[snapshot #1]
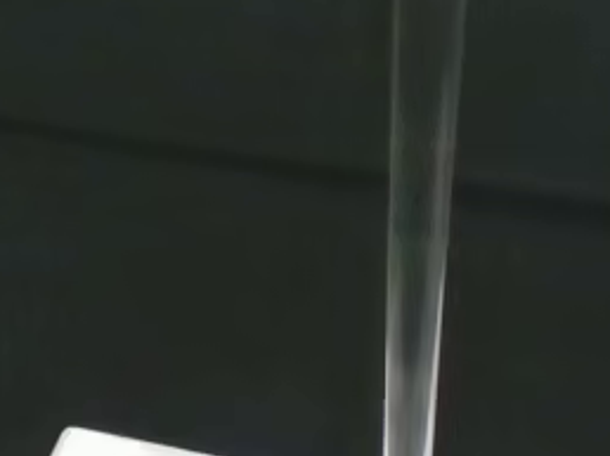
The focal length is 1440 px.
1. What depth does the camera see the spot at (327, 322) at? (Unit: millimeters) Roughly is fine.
444 mm
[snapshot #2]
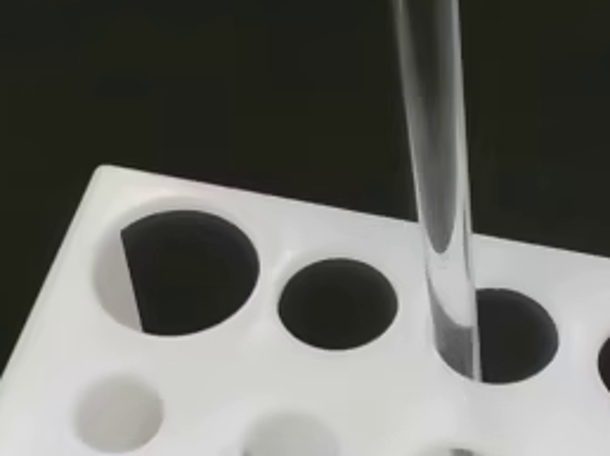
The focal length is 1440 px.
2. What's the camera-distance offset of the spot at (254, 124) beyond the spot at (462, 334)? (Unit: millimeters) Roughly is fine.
162 mm
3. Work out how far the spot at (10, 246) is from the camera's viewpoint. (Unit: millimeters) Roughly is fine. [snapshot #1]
469 mm
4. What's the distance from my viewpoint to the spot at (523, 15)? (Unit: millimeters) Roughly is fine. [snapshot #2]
427 mm
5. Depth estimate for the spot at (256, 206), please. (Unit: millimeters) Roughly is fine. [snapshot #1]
485 mm
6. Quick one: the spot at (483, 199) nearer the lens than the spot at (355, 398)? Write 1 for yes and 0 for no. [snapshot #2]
0
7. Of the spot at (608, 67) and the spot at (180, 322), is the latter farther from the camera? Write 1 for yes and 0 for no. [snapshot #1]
0
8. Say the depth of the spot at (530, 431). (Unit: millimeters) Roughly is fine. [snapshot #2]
243 mm
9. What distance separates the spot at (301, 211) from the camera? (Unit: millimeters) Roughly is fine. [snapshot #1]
483 mm
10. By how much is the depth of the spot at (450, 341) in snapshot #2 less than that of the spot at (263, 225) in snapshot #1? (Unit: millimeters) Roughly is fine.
231 mm
